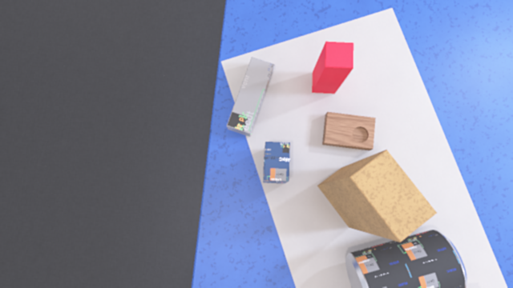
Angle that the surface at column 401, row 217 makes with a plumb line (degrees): 90
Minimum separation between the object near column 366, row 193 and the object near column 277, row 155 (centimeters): 4.1
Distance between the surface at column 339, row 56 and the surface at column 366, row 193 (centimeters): 16.4
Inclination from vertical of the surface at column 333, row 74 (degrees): 0
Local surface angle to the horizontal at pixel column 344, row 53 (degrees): 0
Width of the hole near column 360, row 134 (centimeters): 2.0
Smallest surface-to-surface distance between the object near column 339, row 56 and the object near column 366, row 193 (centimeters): 9.7
